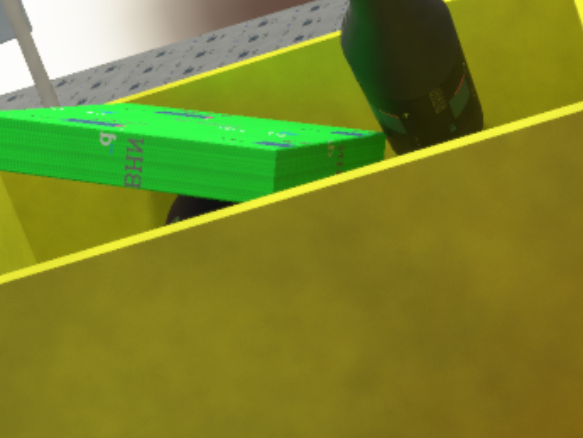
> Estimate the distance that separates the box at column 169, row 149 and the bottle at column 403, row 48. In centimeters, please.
12.8
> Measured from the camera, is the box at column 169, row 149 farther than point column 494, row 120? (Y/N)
N
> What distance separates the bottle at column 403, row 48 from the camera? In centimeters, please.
83.8
